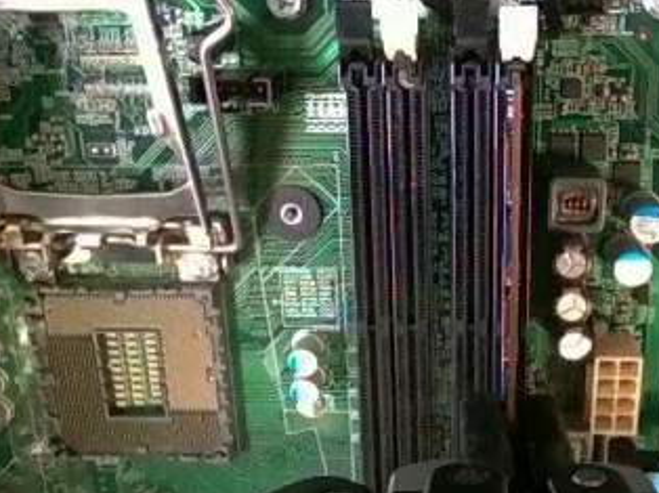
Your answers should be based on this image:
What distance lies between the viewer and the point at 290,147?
0.169 meters

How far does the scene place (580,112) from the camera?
0.516 ft

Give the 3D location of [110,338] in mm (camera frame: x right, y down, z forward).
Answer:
(-47, 20, 190)

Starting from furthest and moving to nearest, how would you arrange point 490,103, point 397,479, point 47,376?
point 47,376 → point 490,103 → point 397,479

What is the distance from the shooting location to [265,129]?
16.8 cm

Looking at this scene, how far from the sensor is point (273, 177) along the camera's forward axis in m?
0.172

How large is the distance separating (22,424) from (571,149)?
0.138 metres

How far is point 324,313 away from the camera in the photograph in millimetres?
181

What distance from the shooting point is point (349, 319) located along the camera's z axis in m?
0.181

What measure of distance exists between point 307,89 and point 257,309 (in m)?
0.049

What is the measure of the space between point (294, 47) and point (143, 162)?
0.130 ft

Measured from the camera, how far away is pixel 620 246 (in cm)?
16.0

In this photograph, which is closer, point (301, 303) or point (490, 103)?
point (490, 103)

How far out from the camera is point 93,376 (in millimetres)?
192

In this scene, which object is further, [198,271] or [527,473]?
[198,271]

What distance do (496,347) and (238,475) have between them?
0.072 m

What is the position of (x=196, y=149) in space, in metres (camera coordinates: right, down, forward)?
(-0.026, -0.019, 0.169)

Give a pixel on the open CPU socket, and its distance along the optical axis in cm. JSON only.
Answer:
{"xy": [126, 368], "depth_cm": 19.2}
